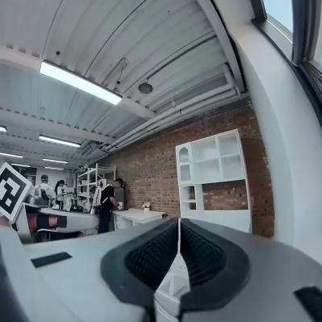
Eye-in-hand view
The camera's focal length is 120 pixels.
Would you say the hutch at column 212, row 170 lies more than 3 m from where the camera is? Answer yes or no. No
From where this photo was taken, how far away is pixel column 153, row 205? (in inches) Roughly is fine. Roughly 101 in from the viewpoint.
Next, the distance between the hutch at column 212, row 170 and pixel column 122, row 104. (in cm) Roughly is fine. Around 192 cm, point to point.
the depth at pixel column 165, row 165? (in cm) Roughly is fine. Depth: 247 cm.
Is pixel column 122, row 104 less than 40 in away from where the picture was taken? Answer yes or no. No
